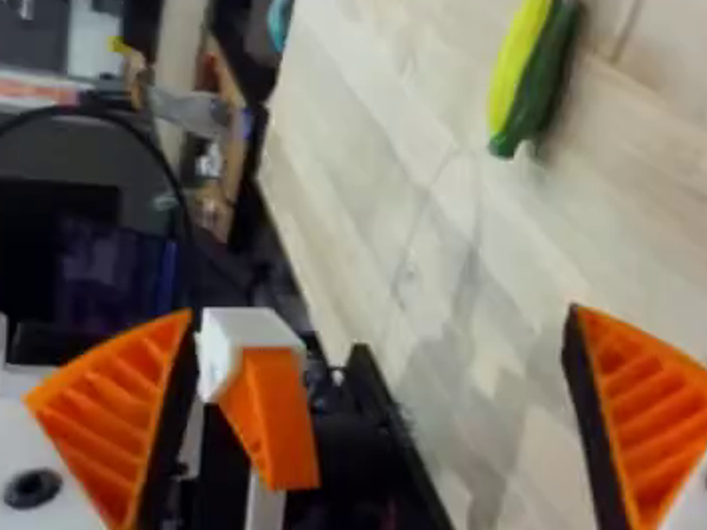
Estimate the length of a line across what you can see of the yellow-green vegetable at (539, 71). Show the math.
Actual size ≈ 3.8 cm
Edges: (498, 59), (565, 80)
Apparent size = √((565 - 498)² + (80 - 59)²) = 70 px
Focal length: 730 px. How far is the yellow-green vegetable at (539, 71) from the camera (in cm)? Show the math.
Distance = focal length · actual size / apparent size = 730 · 3.8 / 70 = 39.6 cm
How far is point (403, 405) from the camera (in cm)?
54.5
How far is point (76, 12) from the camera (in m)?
4.031
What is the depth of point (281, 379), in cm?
28.1
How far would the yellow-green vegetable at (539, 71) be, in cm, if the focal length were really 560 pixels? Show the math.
Distance = focal length · actual size / apparent size = 560 · 3.8 / 70 = 30.4 cm
